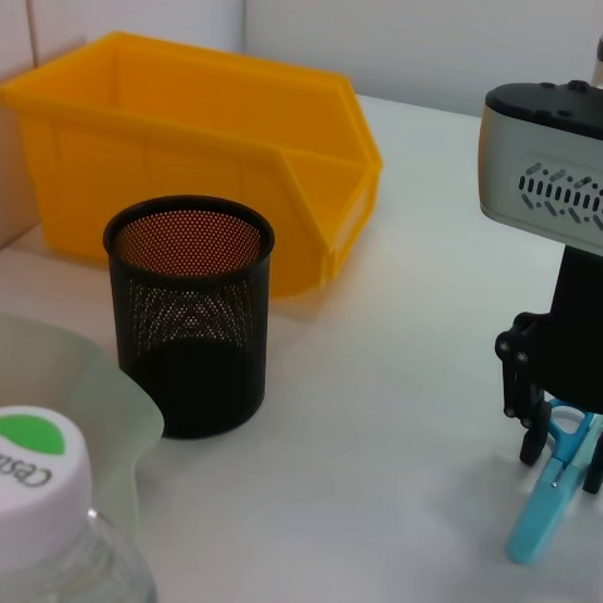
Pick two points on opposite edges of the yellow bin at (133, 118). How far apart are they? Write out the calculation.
Physical size ≈ 24.3 cm
Opposite edges: (22, 128), (376, 197)
Size in the image = √((376 - 22)² + (197 - 128)²) = 361 px
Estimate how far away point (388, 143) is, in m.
0.76
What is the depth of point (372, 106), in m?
0.83
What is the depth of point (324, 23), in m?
0.87
